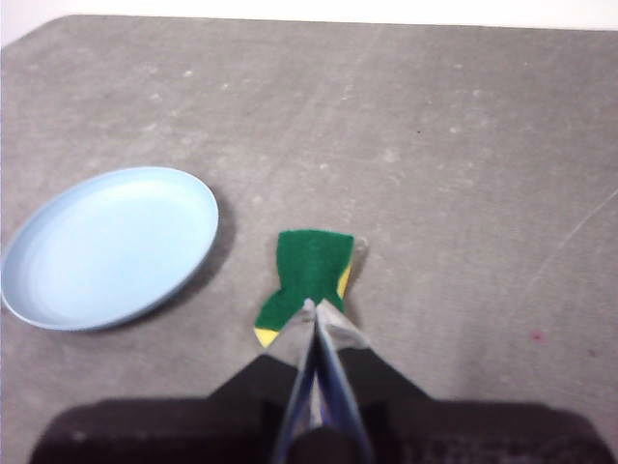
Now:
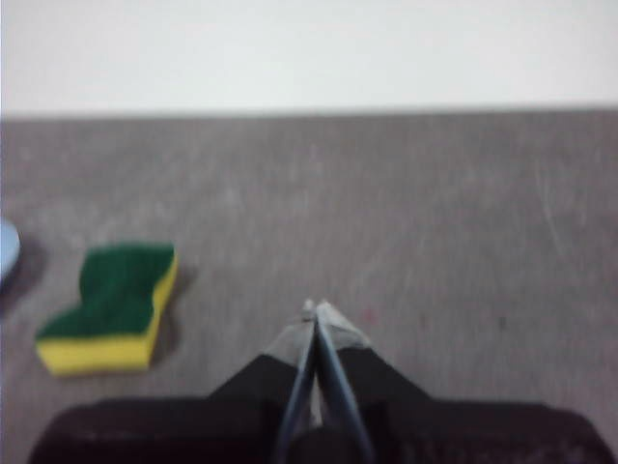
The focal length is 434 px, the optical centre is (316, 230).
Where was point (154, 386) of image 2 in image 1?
hidden
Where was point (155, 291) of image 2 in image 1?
[339, 282]
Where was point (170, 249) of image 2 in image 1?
[349, 237]
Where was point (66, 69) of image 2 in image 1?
out of view
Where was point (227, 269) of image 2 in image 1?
[395, 254]
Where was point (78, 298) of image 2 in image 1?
[270, 268]
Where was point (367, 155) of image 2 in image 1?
[541, 105]
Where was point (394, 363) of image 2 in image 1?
[560, 395]
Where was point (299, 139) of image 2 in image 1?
[461, 73]
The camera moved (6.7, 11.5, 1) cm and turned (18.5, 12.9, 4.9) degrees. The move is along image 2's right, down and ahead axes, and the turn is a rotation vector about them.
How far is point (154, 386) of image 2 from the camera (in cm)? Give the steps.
Match in image 1: hidden, so can't triangulate
Depth ≈ 27.0 cm
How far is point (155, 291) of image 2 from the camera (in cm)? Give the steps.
Match in image 1: (339, 282)
Lens distortion: small
With the camera's turn undone = (339, 282) rotated by (-18.5, -12.9, -4.9) degrees = (249, 440)
Shift in y = 440 - 291 = 149 px
Pixels from centre = 440 - 230 = 210 px
Depth = (focal length × move down - pixels from centre × move ahead) / shift = (434 × 11.5 - 210 × 1) / 149 = (4991 - 210) / 149 = 4781 / 149 = 32.1 cm
